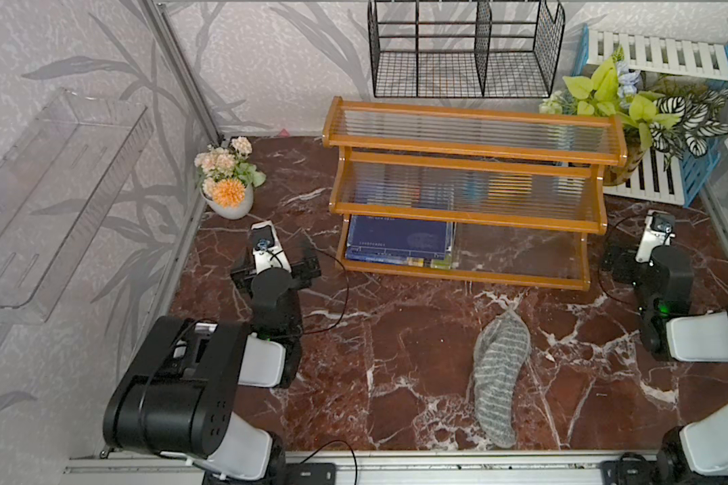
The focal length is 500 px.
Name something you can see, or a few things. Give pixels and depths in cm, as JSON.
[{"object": "flower bouquet in white pot", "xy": [226, 176], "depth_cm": 99.9}, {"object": "green potted plant", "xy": [611, 88], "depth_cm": 94.3}, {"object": "white blue wooden crate", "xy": [676, 177], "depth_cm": 113.3}, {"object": "black white variegated plant", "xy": [697, 106], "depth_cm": 91.3}, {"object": "black wire mesh organizer", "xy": [451, 39], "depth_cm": 107.3}]
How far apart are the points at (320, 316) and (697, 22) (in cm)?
97.0
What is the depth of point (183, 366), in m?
0.52
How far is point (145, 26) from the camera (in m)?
0.99
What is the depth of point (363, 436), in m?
0.80
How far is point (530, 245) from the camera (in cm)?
103.8
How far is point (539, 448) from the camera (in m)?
0.80
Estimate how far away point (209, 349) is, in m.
0.49
